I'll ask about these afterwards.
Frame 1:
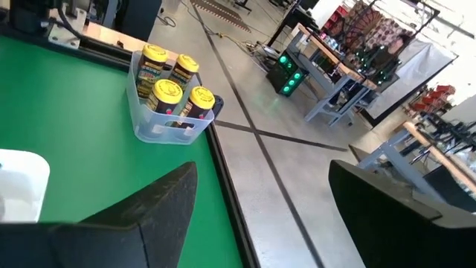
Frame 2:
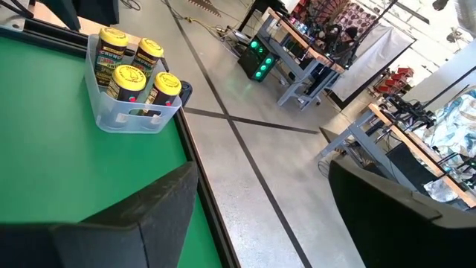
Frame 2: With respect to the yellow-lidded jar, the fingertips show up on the right side of the frame.
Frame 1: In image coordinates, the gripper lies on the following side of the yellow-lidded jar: right.
